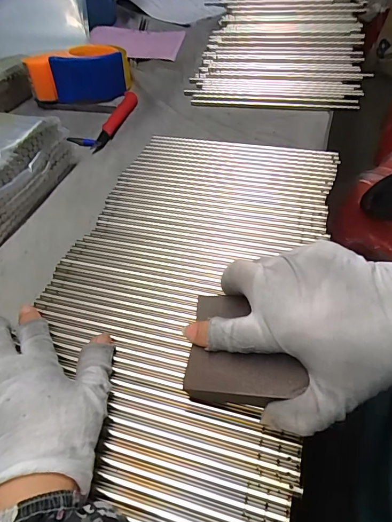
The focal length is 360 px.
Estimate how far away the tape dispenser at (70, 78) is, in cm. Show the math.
Endpoints: (30, 83), (129, 65)
True span ~ 15.3 cm
Apparent span = sqrt((129 - 30)**2 + (83 - 65)**2) = 101 px
Distance from the camera = focal length * true span / apparent span = 360 * 15.3 / 101 = 54.5 cm
